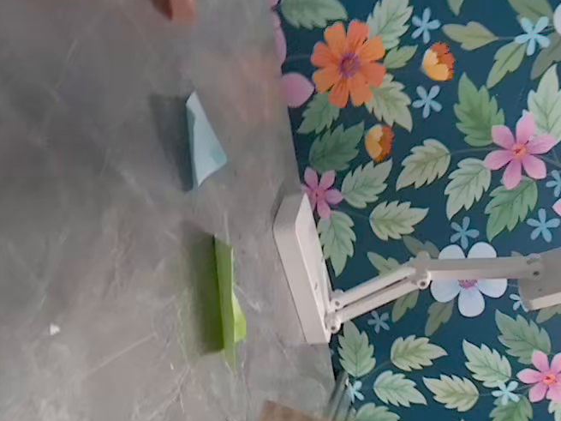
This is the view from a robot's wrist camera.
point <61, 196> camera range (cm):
27
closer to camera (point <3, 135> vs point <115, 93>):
point <3, 135>
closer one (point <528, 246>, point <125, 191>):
point <125, 191>
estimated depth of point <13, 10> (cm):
26
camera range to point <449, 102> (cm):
69
